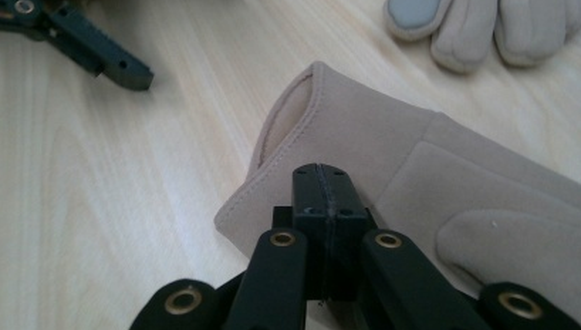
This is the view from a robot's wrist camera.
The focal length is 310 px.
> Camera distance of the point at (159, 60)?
6.4 inches
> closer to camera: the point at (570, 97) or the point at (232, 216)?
the point at (232, 216)
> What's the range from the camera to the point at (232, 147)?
5.3 inches
